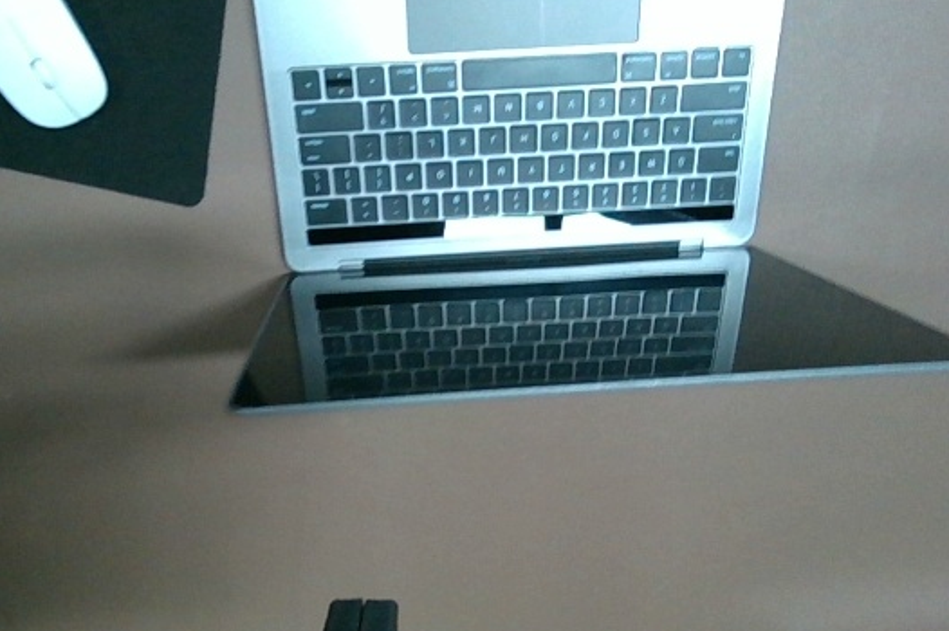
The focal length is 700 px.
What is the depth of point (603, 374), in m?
0.28
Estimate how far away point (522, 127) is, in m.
0.42
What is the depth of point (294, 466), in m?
0.51
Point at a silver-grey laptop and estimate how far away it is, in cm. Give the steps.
Position in the image: (484, 98)
Opposite edges: (267, 104), (769, 104)
Span in the image = 769 − 267 = 502 px
True span ≈ 30.0 cm
Depth = focal length × true span ÷ span in the image = 700 × 30.0 ÷ 502 = 41.8 cm
